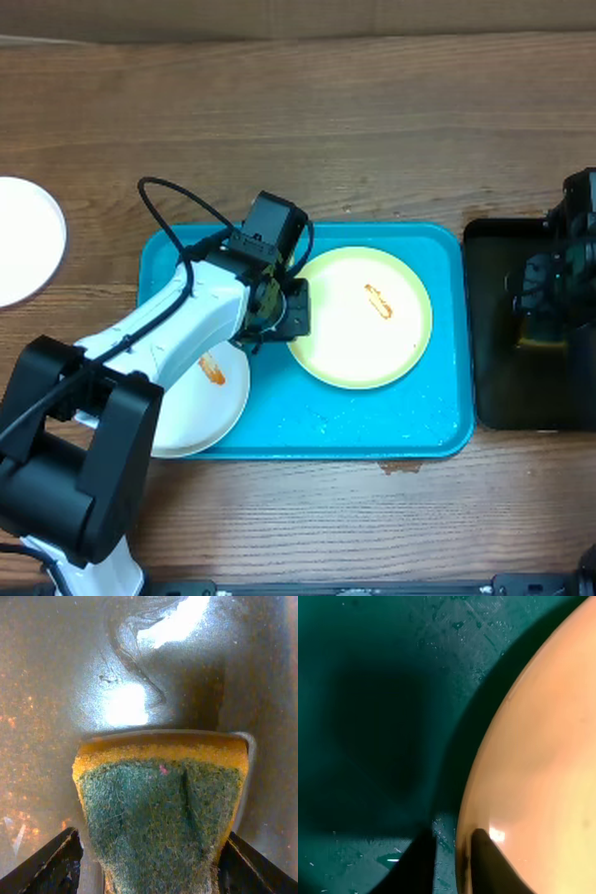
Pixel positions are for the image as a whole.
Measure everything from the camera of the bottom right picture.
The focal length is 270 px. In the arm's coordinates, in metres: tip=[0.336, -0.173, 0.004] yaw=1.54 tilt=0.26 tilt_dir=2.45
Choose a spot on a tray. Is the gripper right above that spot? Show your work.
Tray: at (311, 720)
Where the gripper would land: (448, 831)
Error right in the picture ≈ -0.043 m
Error up in the picture ≈ 0.043 m
Picture right, in the arm's axes = (cos(yaw), sin(yaw)) = (cos(1.54), sin(1.54)) = (0.031, 1.000)
Picture up, in the arm's axes = (-sin(yaw), cos(yaw)) = (-1.000, 0.031)
Move = error right × picture right + error up × picture up = -0.043 × (0.031, 1.000) + 0.043 × (-1.000, 0.031) = (-0.044, -0.042) m
New position = tip + move = (0.336, -0.173) + (-0.044, -0.042) = (0.292, -0.215) m
Distance to move = √((-0.044)² + (-0.042)²) = 0.061 m
Lined up (within 0.02 m)? 0.061 ≥ 0.02, so no
